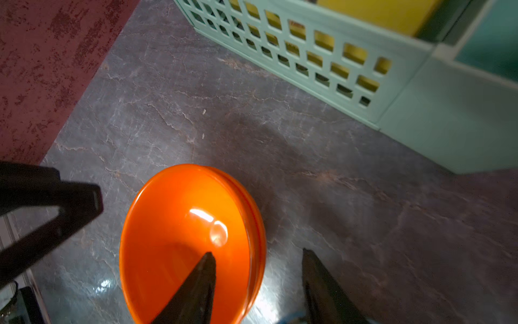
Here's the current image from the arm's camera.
to reach the orange bowl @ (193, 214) do the jaws go right? Answer in JSON.
=> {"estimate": false}
Moving forward 1 in along where it's aimed, does the hand stay short of the orange bowl? Answer in JSON.
=> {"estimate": true}
